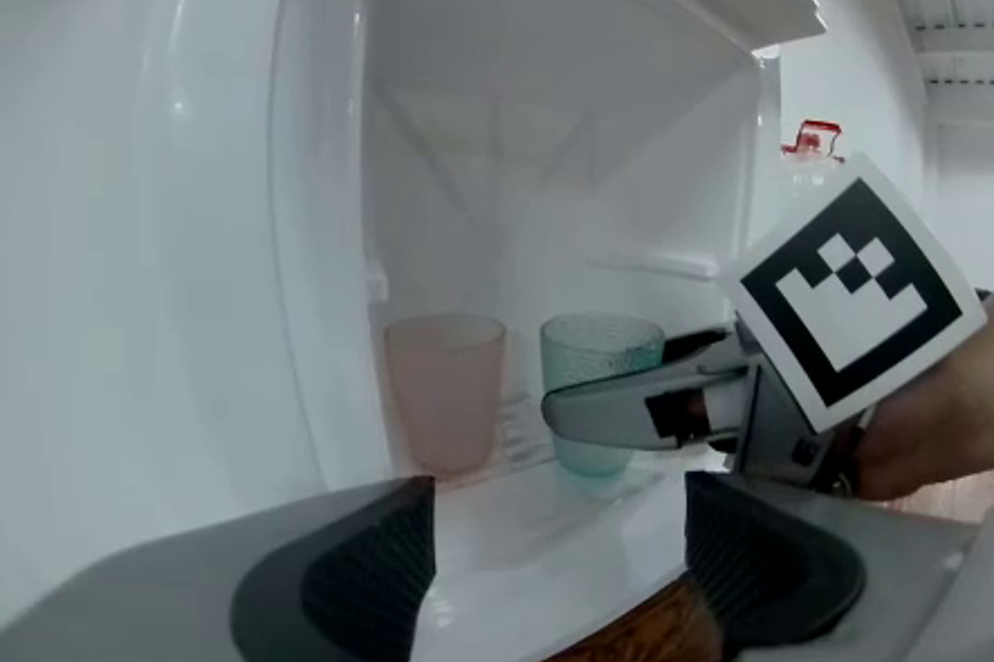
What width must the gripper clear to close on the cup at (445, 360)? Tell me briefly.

Close to 6.7cm.

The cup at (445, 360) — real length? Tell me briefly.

It's 11.2cm long.

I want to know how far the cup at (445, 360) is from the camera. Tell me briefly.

Roughly 19.0cm from the viewpoint.

